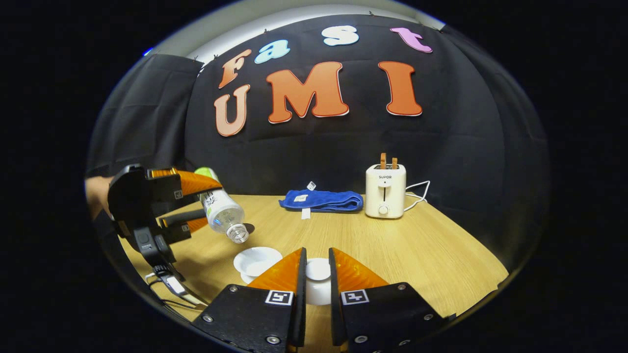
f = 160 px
Q: How far is the spot at (x=433, y=263) from me, looking through this camera? Use centimetres. Roughly is fine. Answer in JSON.
A: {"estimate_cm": 19}
Q: distance the spot at (x=378, y=178) and the lid at (x=318, y=269)
Use centimetres. Roughly is fine. Answer in JSON.
A: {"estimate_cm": 35}
Q: In this photo, does the lid at (x=318, y=269) lie less than 30 cm from the point the shot was taken from? Answer in JSON.
A: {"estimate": true}
Q: Looking at this photo, what's the depth of the spot at (x=361, y=70)? Use centimetres. Roughly is fine. Answer in JSON.
A: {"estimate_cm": 47}
Q: Of the spot at (x=393, y=86) and the spot at (x=277, y=293), which is a longer way from the camera? Answer in JSON.
A: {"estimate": "spot at (x=393, y=86)"}
Q: Estimate the distance that separates the spot at (x=361, y=70) and the spot at (x=416, y=173). Use centimetres. Roughly is fine. Answer in JSON.
A: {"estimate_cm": 53}
Q: If I'm looking through this camera, how far away is the spot at (x=206, y=258)? Use centimetres. Roughly is fine. Answer in JSON.
A: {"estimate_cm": 25}
Q: What is the distance between the camera and the spot at (x=416, y=173)? Use centimetres. Roughly is fine. Answer in JSON.
A: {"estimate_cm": 54}
